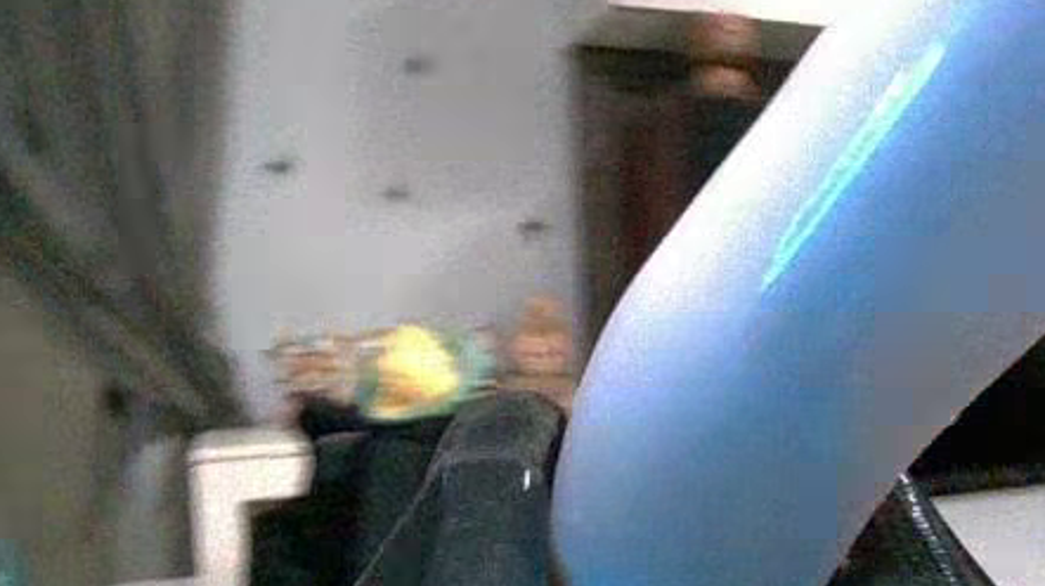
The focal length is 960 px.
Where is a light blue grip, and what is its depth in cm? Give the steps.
Location: (826, 256)
Edge pixels: (743, 139), (1015, 355)
Span in pixels = √((1015 - 743)² + (355 - 139)²) = 347 px
Real span ≈ 2.2 cm
Depth = focal length × real span / span in pixels = 960 × 2.2 / 347 = 6.1 cm
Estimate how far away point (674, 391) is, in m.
0.061
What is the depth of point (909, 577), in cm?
6.5
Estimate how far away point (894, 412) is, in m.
0.059
